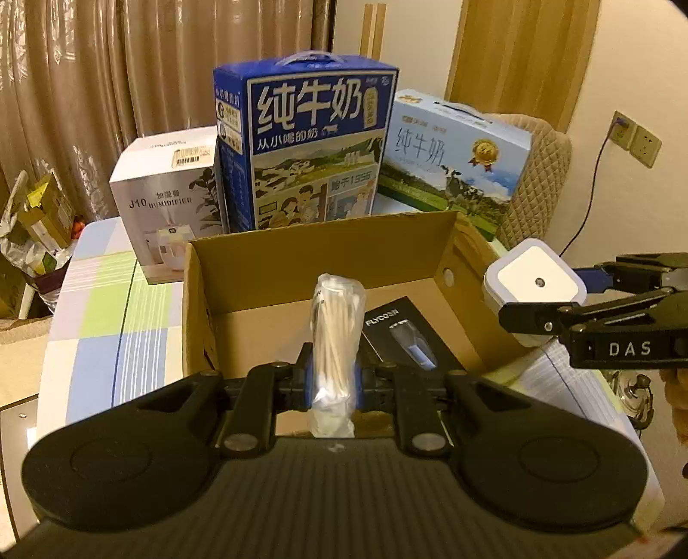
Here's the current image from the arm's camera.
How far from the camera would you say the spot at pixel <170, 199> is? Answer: The camera is 0.338 m from the spot at pixel <170, 199>.
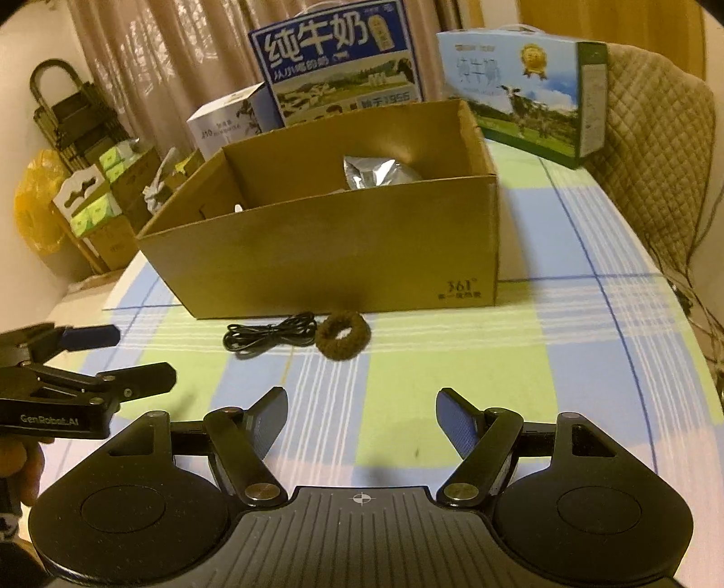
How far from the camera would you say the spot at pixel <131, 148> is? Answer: The camera is 1.139 m from the spot at pixel <131, 148>.
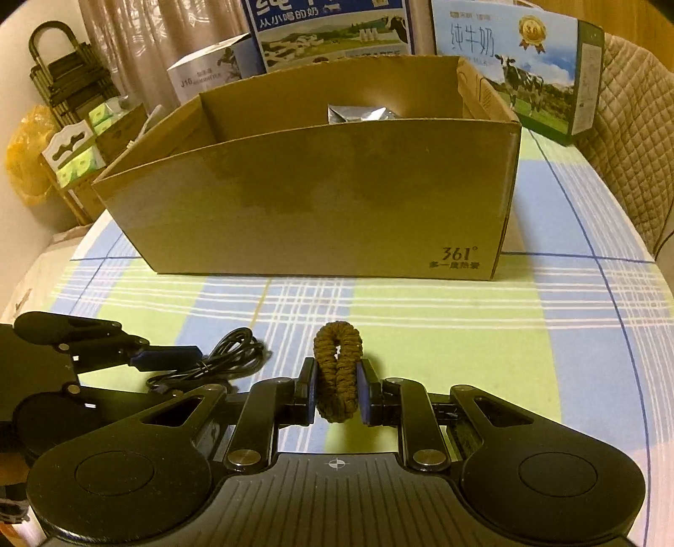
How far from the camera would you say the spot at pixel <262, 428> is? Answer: The camera is 0.068 m from the spot at pixel <262, 428>.
